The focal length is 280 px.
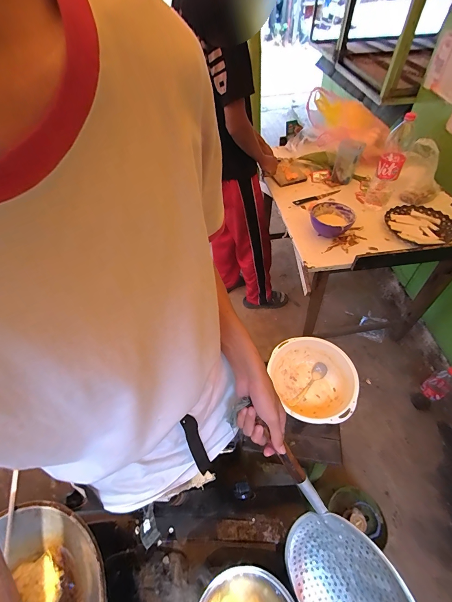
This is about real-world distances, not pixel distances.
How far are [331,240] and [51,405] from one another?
3.160 ft

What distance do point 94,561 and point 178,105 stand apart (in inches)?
28.28

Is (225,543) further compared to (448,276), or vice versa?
(448,276)

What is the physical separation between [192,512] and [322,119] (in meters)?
1.617

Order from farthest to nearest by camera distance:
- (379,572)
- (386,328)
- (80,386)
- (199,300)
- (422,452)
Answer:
(386,328), (422,452), (379,572), (199,300), (80,386)

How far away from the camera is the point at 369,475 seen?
117.7 cm

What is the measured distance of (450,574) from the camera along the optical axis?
992 mm

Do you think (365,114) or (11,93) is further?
(365,114)

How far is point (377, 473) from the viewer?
1.178m

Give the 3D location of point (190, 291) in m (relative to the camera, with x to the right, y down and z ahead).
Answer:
(-0.037, -0.011, 0.296)

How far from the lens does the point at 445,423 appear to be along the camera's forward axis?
129.7cm

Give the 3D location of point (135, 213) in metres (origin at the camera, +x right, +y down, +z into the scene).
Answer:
(-0.072, -0.070, 0.221)

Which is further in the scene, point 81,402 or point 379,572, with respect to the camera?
point 379,572

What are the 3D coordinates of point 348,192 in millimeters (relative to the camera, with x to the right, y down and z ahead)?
(523, -464, 1187)

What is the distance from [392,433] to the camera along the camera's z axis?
1272 mm

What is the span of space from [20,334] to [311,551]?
1.967 ft

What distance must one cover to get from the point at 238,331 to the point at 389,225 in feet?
2.918

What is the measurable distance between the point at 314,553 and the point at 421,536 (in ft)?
3.028

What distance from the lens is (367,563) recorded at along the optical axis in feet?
1.471

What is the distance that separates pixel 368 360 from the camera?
147.3 centimetres

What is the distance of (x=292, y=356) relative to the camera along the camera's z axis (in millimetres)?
898

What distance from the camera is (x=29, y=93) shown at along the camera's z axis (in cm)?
14.9

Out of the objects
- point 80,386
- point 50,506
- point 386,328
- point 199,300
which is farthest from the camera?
point 386,328
